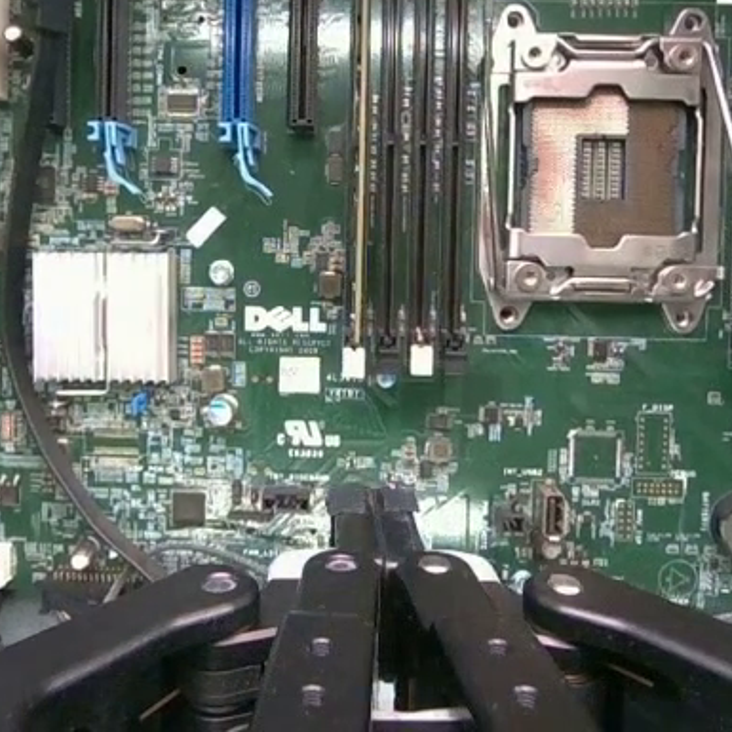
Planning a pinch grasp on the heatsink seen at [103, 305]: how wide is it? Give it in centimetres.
4.6 cm

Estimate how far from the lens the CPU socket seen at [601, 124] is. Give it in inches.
9.3 in

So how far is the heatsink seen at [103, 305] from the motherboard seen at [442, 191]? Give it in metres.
0.114 m

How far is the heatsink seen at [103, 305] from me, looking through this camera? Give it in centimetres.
24.0 cm

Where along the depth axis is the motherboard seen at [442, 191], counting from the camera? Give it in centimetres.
23.9 cm

